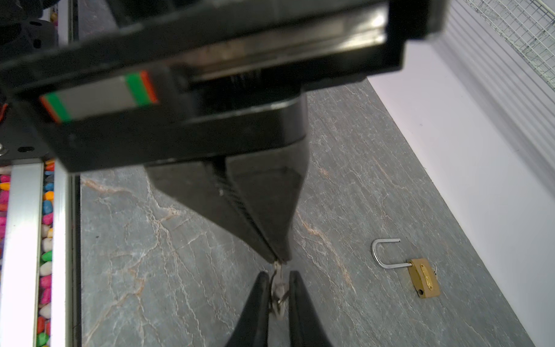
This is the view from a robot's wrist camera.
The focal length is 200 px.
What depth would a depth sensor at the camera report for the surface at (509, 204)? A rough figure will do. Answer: 0.47 m
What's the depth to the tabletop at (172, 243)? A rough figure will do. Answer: 0.23 m
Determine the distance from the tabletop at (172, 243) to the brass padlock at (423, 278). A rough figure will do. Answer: 0.40 m
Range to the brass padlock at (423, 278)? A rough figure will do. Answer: 0.36 m
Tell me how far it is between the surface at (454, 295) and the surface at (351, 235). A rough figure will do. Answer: 0.25 m
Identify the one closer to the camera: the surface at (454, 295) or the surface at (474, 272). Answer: The surface at (454, 295)
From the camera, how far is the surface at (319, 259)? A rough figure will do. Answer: 0.31 m
